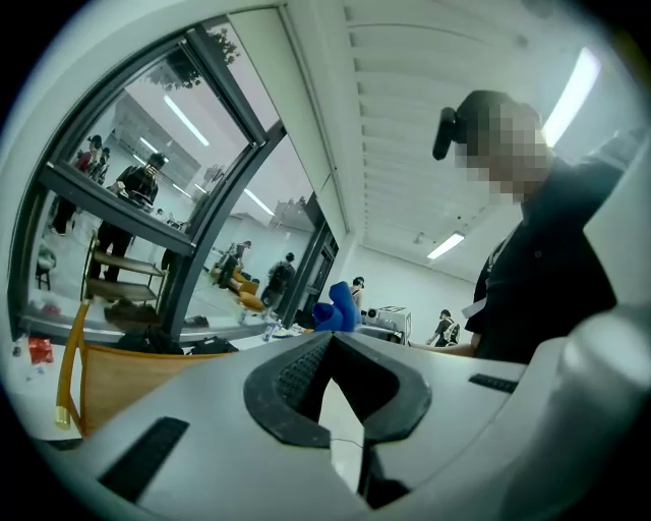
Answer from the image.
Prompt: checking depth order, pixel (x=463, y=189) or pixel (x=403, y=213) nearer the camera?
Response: pixel (x=463, y=189)

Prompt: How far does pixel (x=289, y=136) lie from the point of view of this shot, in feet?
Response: 3.3

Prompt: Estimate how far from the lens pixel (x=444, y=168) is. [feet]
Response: 4.7

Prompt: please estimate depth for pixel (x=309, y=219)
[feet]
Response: 7.4

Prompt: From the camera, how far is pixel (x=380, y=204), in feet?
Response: 8.5

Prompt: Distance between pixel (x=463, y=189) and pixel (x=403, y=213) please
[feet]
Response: 3.6

